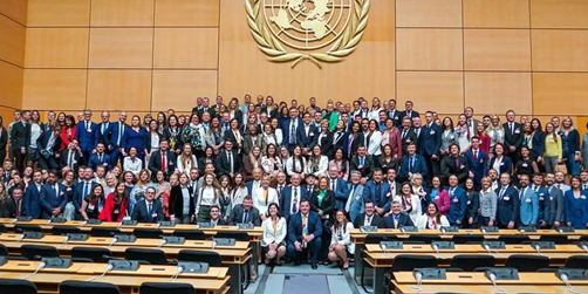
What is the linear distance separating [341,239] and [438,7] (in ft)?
26.1

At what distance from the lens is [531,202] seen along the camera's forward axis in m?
9.03

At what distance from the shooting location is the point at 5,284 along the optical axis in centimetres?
383

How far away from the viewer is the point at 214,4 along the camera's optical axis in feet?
45.3

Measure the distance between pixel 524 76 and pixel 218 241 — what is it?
10.3 m

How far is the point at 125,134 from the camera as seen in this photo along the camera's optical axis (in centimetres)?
1063

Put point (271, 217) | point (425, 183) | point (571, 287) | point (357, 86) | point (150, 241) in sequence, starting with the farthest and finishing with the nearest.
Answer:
1. point (357, 86)
2. point (425, 183)
3. point (271, 217)
4. point (150, 241)
5. point (571, 287)

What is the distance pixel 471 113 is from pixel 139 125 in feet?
21.6

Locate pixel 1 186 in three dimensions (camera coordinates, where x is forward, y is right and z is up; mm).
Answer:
(9083, -4767, -649)

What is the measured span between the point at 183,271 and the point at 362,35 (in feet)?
33.1

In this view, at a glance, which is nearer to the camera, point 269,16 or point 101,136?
point 101,136

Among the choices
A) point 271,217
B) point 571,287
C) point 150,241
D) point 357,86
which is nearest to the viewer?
point 571,287

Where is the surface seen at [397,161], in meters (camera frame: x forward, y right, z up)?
(9.85, 1.81, -0.24)

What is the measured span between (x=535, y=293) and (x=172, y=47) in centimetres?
1141

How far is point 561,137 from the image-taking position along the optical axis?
35.1 ft

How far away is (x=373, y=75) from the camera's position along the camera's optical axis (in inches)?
537

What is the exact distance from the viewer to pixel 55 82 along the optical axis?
45.4ft

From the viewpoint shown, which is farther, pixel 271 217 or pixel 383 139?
pixel 383 139

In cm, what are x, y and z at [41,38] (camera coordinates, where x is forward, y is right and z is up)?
(1385, -636, 274)

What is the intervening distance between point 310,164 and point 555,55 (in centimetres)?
758

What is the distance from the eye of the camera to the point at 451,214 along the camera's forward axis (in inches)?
360

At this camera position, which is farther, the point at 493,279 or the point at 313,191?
the point at 313,191

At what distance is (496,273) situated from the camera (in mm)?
4550
